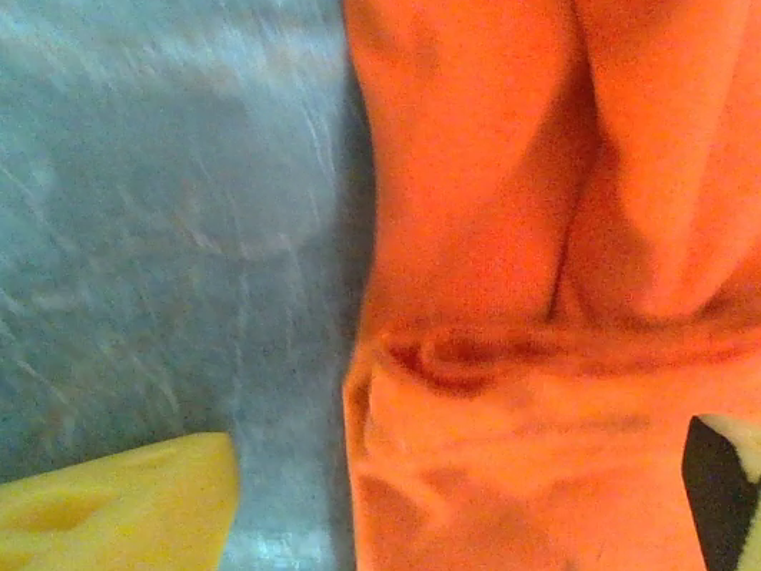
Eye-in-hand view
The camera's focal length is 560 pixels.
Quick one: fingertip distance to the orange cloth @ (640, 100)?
Looks like 66 mm.
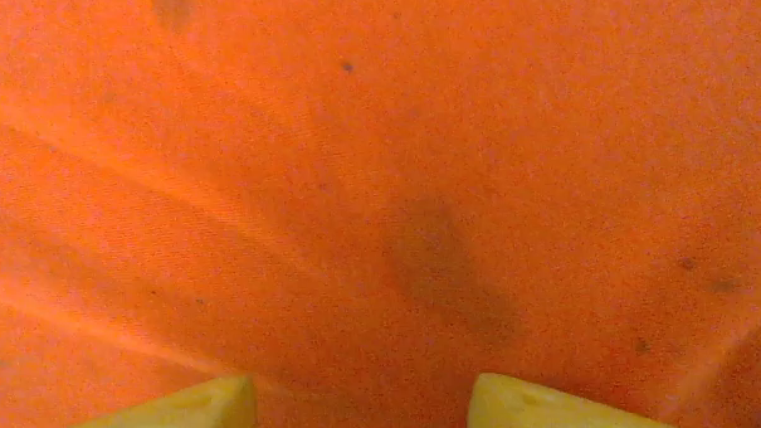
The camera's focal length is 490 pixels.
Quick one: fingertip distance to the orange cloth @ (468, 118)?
Looks like 55 mm.
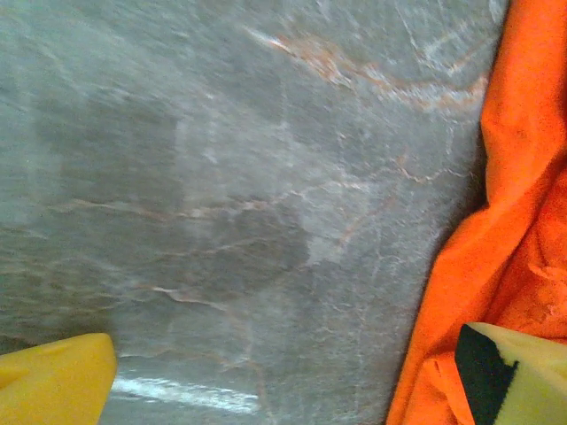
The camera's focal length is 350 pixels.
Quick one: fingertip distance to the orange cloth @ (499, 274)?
Looks like 112 mm.
